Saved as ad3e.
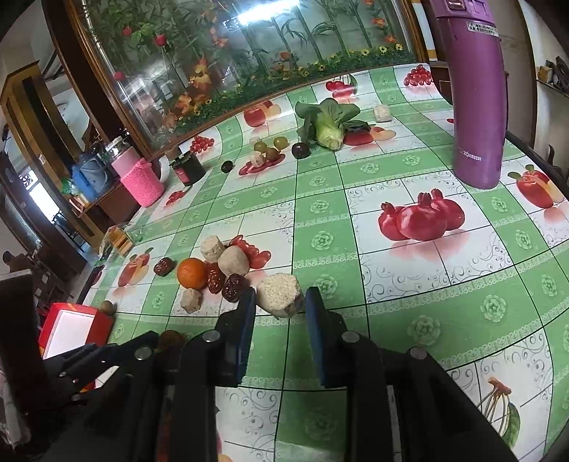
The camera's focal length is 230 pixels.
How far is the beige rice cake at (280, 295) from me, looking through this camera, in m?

approximately 0.12 m

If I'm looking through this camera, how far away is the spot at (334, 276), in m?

approximately 0.18 m

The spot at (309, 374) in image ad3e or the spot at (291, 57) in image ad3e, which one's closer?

the spot at (309, 374) in image ad3e

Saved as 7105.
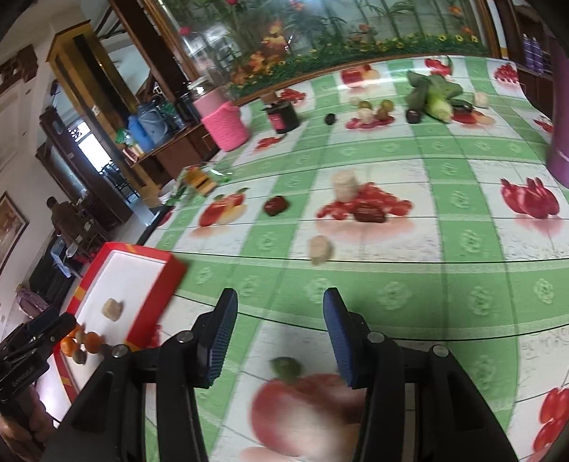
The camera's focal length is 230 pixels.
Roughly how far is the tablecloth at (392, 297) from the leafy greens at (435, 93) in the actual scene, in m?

approximately 0.32 m

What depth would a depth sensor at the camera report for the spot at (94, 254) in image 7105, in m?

approximately 2.46 m

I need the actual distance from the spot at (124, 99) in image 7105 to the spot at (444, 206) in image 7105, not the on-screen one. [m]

approximately 2.42 m

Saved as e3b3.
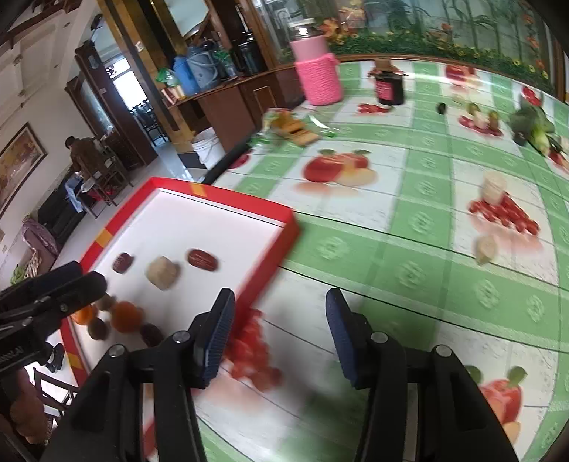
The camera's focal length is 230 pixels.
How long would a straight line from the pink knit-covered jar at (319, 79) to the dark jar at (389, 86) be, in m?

approximately 0.13 m

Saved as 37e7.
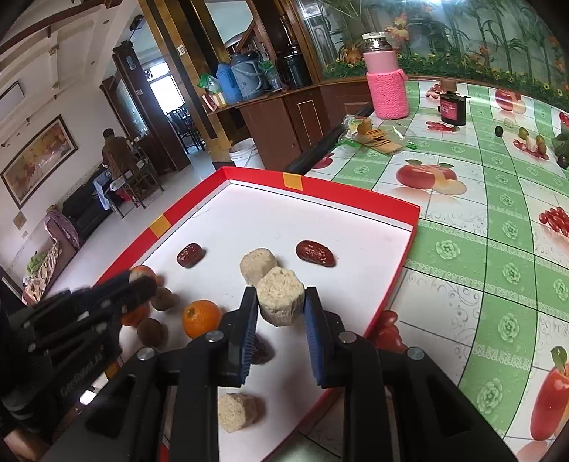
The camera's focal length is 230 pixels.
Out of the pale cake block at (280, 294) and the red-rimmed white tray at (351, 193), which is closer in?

the pale cake block

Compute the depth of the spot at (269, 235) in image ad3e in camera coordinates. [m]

approximately 0.24 m

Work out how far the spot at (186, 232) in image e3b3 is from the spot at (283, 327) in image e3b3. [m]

approximately 0.15 m

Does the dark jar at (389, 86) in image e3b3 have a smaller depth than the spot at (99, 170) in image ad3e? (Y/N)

Y

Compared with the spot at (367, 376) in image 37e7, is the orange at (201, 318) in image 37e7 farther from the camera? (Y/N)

Y

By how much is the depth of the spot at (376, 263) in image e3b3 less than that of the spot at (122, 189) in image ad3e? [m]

1.06 m

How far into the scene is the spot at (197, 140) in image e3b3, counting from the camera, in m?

approximately 1.78 m

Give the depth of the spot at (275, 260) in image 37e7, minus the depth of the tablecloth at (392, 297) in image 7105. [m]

0.03 m

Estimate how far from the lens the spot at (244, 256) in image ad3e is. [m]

approximately 0.21 m

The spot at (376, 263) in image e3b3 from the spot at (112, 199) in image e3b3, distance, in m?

approximately 3.41 m

